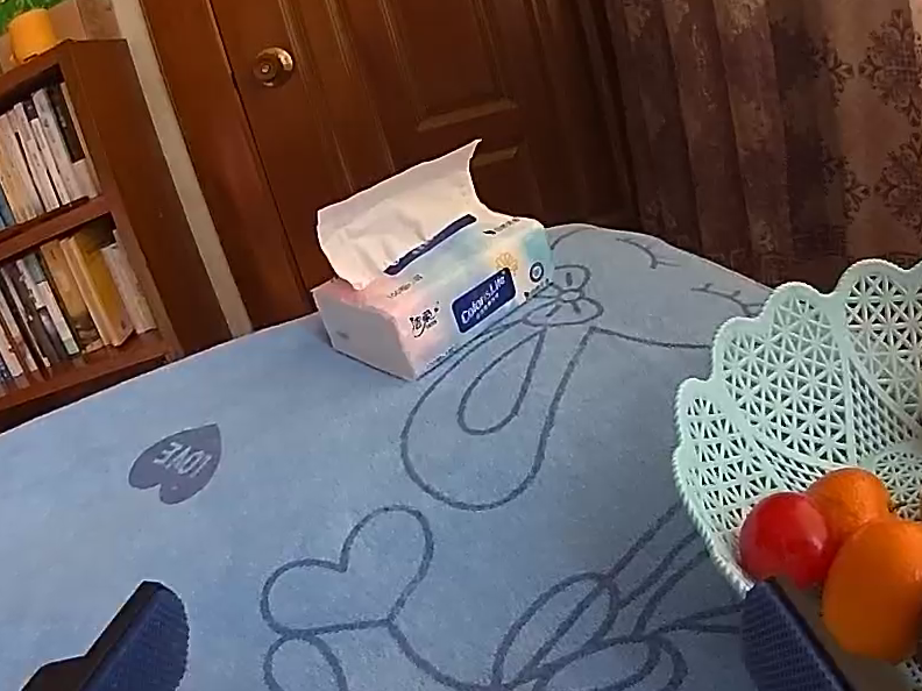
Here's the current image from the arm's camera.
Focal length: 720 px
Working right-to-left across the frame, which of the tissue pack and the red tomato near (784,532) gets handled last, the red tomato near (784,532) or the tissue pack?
the tissue pack
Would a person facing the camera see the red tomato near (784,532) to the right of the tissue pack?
no
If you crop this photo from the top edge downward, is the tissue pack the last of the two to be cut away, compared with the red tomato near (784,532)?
no
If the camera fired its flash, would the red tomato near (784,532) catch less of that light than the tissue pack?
no
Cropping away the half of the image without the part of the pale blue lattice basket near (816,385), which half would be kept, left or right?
right
